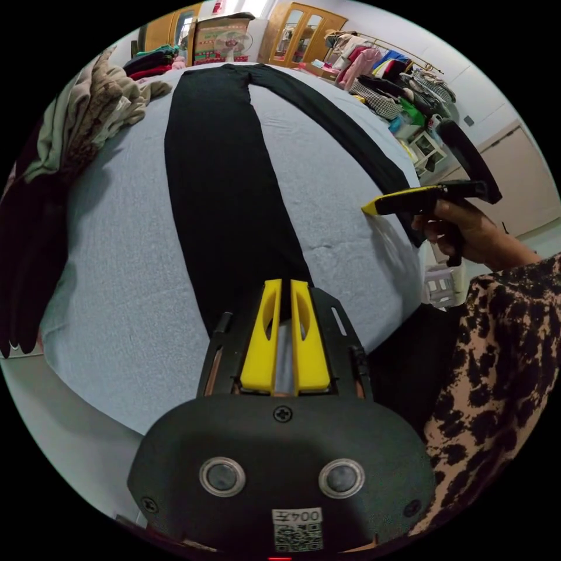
Which is at less depth: the surface at (x=264, y=250) or the surface at (x=322, y=213)? Tell me briefly. Answer: Going with the surface at (x=264, y=250).
What is the distance between the camera and the surface at (x=160, y=242)? Tell me briefly. Answer: Its depth is about 20 cm.
The surface at (x=353, y=163): less than 53 cm from camera? Write 1 for yes and 0 for no. Answer: 1
